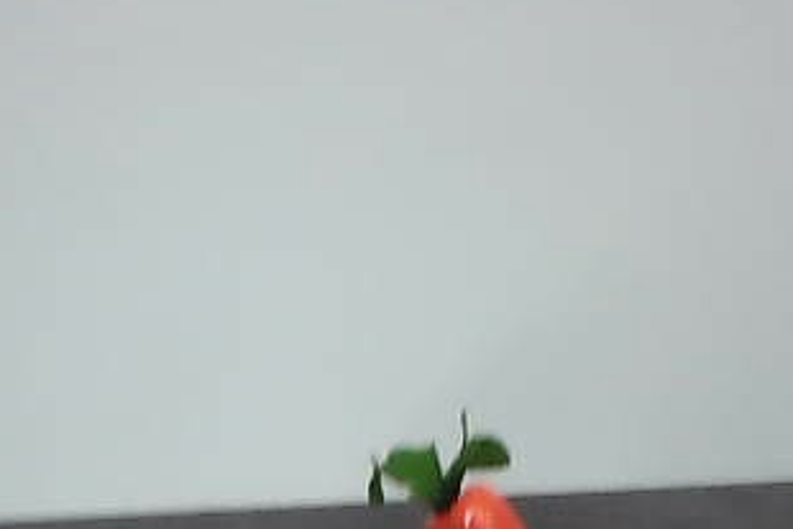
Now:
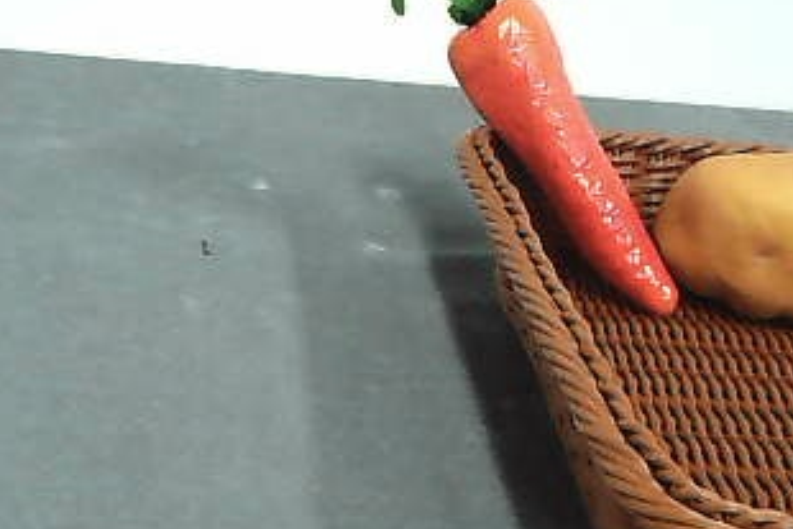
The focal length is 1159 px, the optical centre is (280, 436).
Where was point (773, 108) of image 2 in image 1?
[740, 486]
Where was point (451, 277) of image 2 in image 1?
out of view
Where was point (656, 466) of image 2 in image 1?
out of view
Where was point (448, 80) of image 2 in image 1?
hidden
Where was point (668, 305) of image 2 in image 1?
out of view
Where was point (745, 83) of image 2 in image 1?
[709, 468]
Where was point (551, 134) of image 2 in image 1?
out of view
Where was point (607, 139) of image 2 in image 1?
out of view
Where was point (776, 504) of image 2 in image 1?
out of view
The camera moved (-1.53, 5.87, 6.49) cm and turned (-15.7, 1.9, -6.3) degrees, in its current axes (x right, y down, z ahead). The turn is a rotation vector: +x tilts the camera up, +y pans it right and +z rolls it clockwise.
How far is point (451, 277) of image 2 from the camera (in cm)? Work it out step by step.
Same point in image 1: out of view, so can't triangulate
Depth by eye ≈ 50.6 cm
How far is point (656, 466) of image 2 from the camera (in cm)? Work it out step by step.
Same point in image 1: out of view, so can't triangulate
Depth by eye ≈ 27.8 cm
